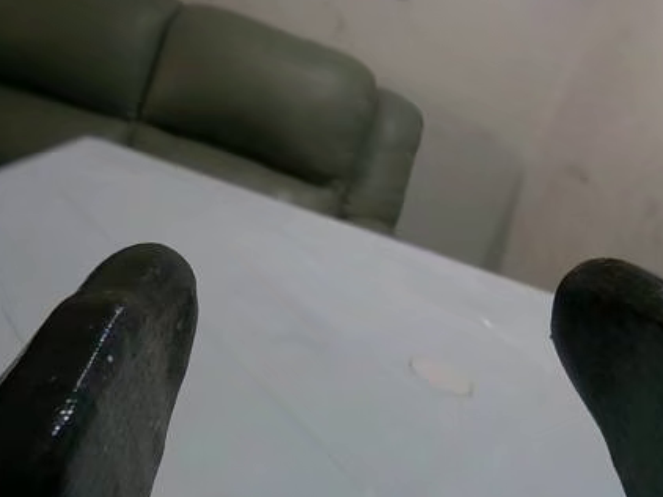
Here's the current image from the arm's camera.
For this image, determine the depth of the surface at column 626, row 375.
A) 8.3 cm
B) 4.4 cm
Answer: A
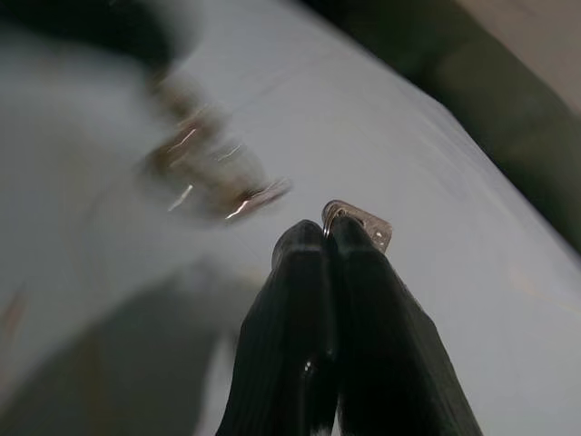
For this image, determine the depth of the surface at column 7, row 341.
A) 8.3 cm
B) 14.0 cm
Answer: A
